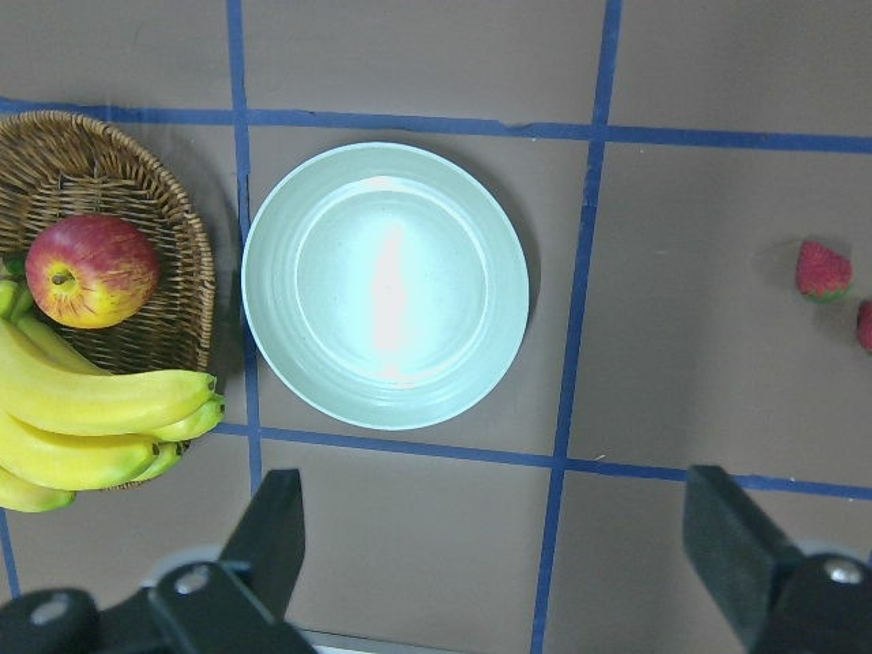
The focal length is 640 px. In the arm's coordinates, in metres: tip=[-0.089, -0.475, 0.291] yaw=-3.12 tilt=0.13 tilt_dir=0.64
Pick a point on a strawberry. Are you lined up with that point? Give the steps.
Strawberry: pixel (824, 271)
Where the gripper would land: (517, 269)
Gap right in the image ≈ 0.187 m
Gap up in the image ≈ -0.001 m
Image right, in the arm's axes = (cos(yaw), sin(yaw)) = (cos(-3.12), sin(-3.12)) = (-1.000, -0.022)
Image up, in the arm's axes = (-sin(yaw), cos(yaw)) = (0.022, -1.000)
Move = gap right × image right + gap up × image up = 0.187 × (-1.000, -0.022) + (-0.001) × (0.022, -1.000) = (-0.187, -0.003) m
New position = tip + move = (-0.089, -0.475) + (-0.187, -0.003) = (-0.276, -0.478) m
Distance to move = √((-0.187)² + (-0.003)²) = 0.187 m
Lined up (within 0.02 m)? 0.187 ≥ 0.02, so no
